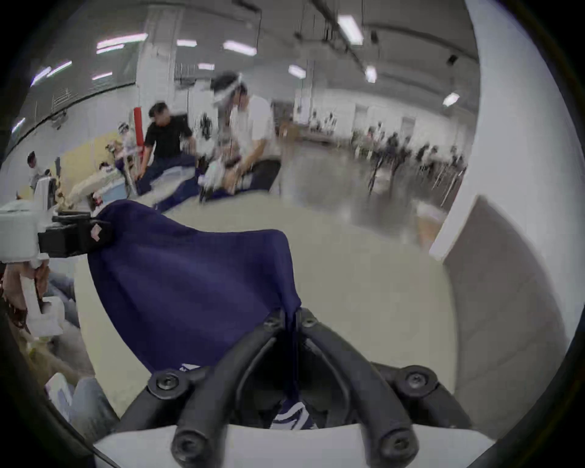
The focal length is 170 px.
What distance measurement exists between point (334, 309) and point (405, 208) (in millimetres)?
2673

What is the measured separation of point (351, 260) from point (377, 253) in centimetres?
14.4

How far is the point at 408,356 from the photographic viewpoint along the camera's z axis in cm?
33.7

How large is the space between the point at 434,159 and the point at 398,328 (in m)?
6.85

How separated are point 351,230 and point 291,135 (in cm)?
722.1

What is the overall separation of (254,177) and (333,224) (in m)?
0.70

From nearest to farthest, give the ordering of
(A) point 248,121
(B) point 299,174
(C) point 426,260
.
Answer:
(C) point 426,260, (A) point 248,121, (B) point 299,174

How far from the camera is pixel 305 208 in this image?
3.105 feet

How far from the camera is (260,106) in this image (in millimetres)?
1026

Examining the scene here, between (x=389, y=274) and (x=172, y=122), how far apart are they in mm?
2203

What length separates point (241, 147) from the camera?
1176mm

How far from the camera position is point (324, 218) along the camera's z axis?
0.88 metres

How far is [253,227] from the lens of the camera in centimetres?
76.1

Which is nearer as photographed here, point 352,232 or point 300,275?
point 300,275

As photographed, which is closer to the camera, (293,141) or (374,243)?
(374,243)

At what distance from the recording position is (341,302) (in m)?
0.49

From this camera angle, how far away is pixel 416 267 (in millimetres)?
631

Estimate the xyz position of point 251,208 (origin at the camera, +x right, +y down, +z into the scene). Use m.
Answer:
(-0.219, -0.140, 0.902)

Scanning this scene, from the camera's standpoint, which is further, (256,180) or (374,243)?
(256,180)

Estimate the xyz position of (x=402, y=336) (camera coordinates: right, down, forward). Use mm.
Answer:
(325, 303, 390)

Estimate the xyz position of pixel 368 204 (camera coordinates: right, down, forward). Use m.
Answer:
(1.100, -0.436, 2.350)

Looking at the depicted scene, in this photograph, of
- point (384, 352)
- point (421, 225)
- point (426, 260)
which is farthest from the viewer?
point (421, 225)

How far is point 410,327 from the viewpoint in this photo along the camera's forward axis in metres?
0.41
